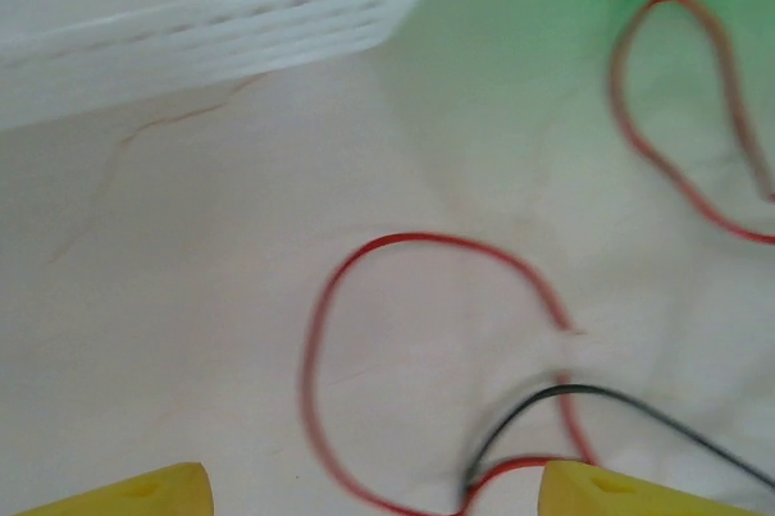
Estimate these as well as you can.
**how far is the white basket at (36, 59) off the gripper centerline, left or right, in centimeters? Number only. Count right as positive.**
-12.3

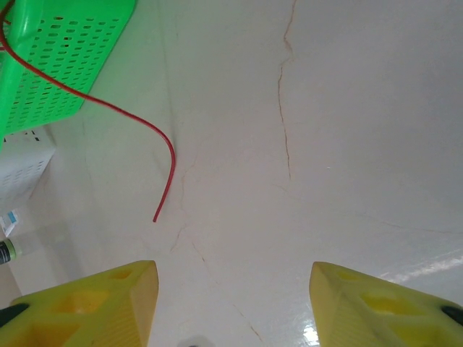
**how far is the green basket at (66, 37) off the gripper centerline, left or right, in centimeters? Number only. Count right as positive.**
-12.4

